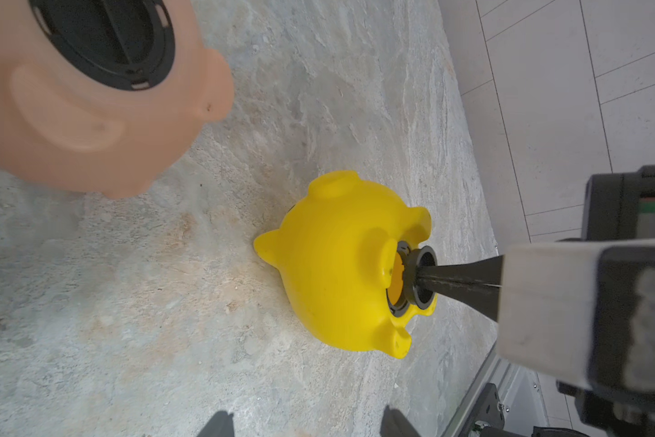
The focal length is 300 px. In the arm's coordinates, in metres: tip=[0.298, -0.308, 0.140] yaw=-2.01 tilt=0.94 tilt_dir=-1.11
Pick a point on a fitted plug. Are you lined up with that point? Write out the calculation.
Fitted plug: pixel (99, 22)
Spot straight below the gripper: (177, 370)
Offset right in the image ≈ -0.066 m
Offset up in the image ≈ 0.122 m
Image right, in the arm's axes = (cos(yaw), sin(yaw)) = (cos(-2.01), sin(-2.01)) = (-0.425, -0.905)
Image up, in the arm's axes = (-sin(yaw), cos(yaw)) = (0.905, -0.425)
Move = offset right × image right + offset up × image up = -0.066 × (-0.425, -0.905) + 0.122 × (0.905, -0.425) = (0.138, 0.008) m
New position = tip + move = (0.298, -0.308) + (0.138, 0.008) = (0.436, -0.300) m
Length of the move = √(0.138² + 0.008²) = 0.138 m
Lined up (within 0.02 m)? 0.138 ≥ 0.02, so no
